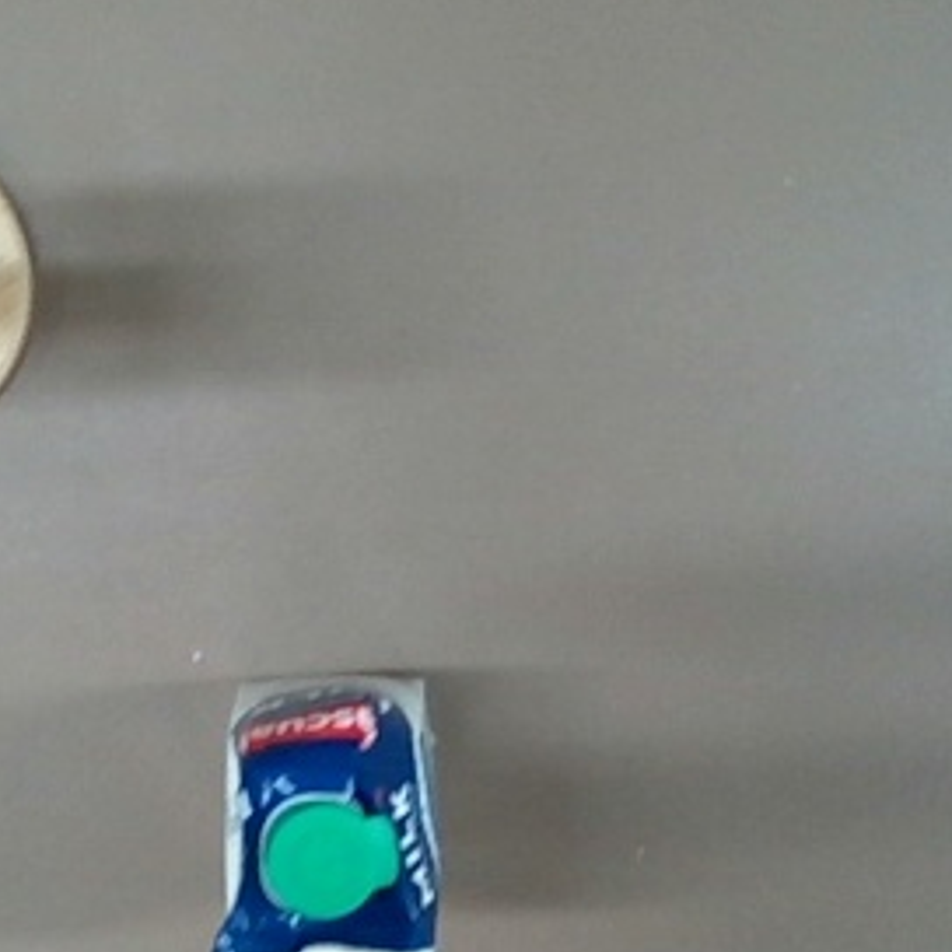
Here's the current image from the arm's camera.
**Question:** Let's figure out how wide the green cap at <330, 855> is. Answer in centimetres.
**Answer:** 3.6 centimetres.

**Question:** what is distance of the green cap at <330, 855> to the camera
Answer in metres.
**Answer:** 0.361 metres.

